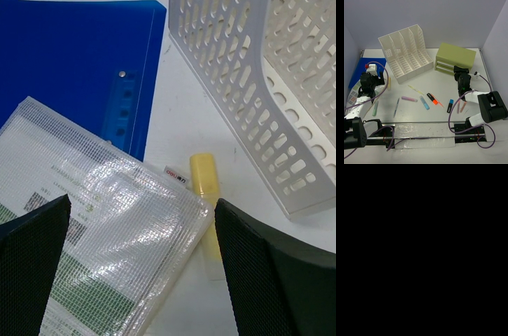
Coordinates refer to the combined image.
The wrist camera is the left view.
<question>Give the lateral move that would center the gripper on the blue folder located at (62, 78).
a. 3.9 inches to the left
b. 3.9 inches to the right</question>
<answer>a</answer>
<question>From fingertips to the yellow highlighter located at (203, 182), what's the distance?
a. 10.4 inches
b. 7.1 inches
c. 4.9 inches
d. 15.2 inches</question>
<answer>c</answer>
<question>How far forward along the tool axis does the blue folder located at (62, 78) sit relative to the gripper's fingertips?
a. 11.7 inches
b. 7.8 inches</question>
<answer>b</answer>
